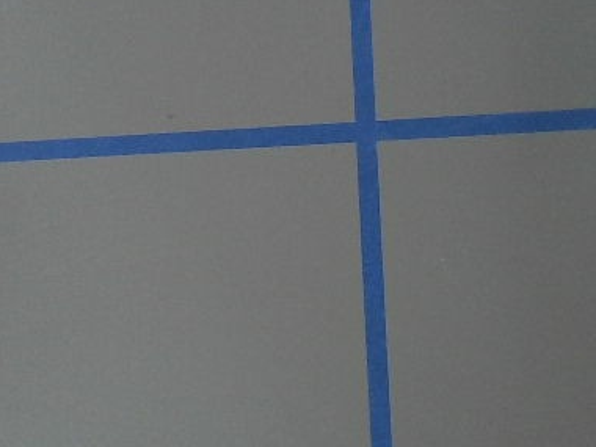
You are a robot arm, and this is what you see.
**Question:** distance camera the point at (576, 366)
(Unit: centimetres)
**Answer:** I'd say 36.1 centimetres.

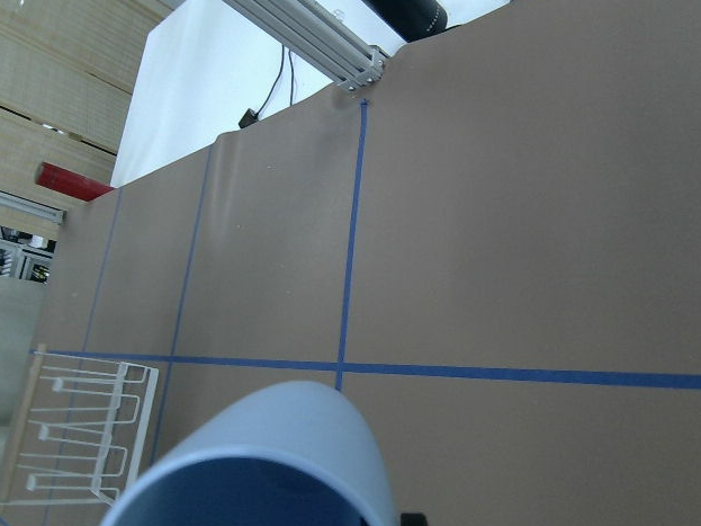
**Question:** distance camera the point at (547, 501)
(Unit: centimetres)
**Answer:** I'd say 40.9 centimetres.

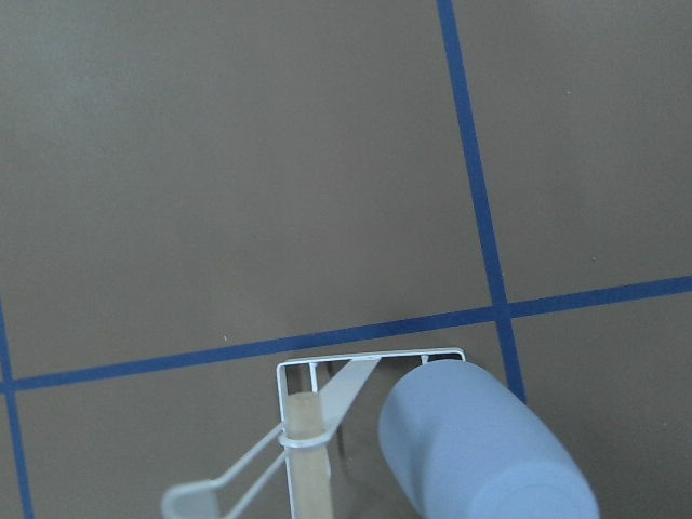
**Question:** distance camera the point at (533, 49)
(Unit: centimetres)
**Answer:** I'd say 33.9 centimetres.

